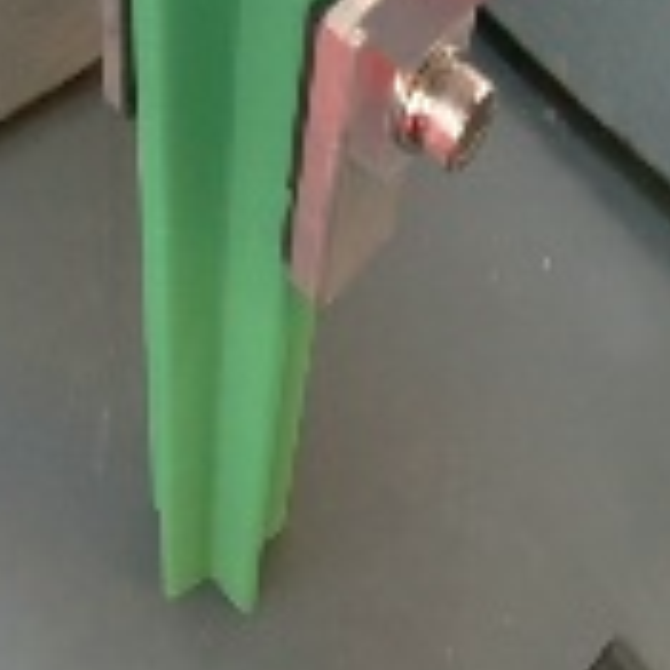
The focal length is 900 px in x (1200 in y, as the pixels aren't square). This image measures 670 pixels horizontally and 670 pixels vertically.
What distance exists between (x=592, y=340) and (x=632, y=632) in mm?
68

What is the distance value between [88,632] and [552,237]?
16.9cm

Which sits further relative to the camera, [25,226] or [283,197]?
[25,226]

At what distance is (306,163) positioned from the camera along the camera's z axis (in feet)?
0.42

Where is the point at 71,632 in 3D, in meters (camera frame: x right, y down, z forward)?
(-0.065, 0.056, 0.216)

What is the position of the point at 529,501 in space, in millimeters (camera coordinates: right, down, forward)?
(51, 33, 252)

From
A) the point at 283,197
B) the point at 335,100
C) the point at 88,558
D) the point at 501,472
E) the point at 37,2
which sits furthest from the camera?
the point at 37,2

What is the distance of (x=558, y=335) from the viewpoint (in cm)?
27.8

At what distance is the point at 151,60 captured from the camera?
0.13 meters

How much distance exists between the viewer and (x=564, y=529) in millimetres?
249

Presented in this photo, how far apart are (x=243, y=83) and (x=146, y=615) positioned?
124 mm

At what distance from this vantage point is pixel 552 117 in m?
0.32

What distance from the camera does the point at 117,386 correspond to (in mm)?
250

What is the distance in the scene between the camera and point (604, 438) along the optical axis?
0.866ft

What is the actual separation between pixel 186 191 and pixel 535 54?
0.20 metres

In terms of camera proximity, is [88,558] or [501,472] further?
[501,472]

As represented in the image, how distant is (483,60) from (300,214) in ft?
0.69

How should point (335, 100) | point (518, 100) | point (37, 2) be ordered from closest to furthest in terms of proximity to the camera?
point (335, 100) → point (37, 2) → point (518, 100)

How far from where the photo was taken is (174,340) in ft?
0.54

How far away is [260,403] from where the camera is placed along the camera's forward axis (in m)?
0.17

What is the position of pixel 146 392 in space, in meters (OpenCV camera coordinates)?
(-0.054, 0.012, 0.250)

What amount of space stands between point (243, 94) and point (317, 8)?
2.2cm

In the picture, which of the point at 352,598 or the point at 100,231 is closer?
the point at 352,598
